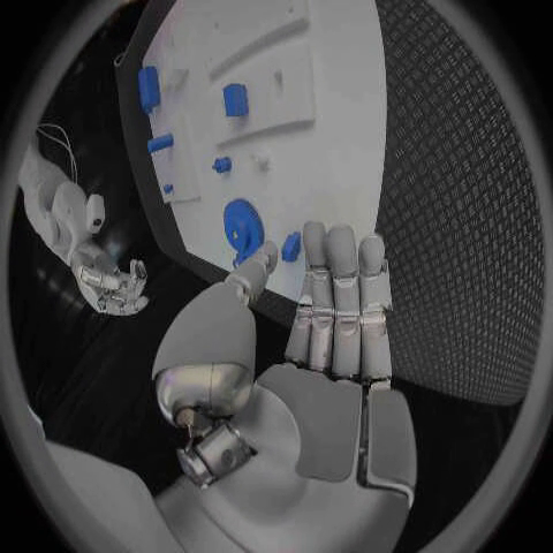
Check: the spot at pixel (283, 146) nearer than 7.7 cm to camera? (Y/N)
N
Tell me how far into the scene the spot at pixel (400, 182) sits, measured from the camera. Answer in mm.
86 mm
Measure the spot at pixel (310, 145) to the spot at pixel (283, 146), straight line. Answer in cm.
2.4 cm
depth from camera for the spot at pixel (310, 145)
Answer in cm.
10.7 cm
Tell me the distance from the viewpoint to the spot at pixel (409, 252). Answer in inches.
4.1 in
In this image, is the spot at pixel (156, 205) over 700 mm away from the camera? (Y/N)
N
